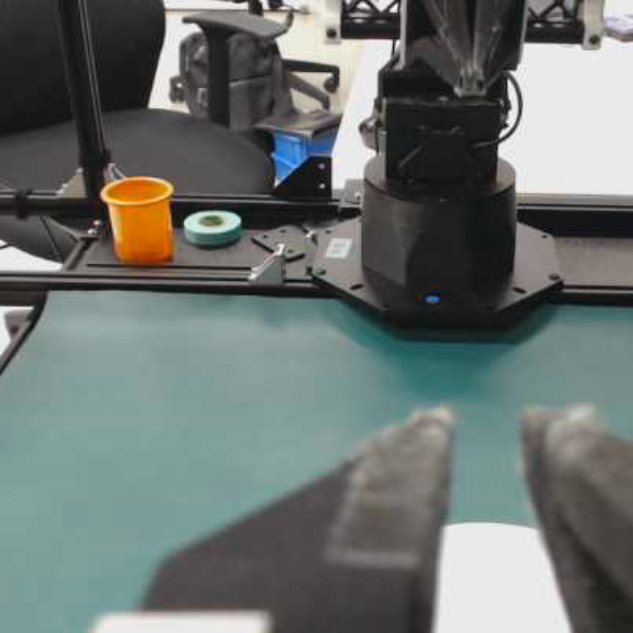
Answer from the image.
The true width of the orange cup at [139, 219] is 47 mm.
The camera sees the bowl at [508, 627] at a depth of 493 mm.
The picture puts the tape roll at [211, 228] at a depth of 836 mm.
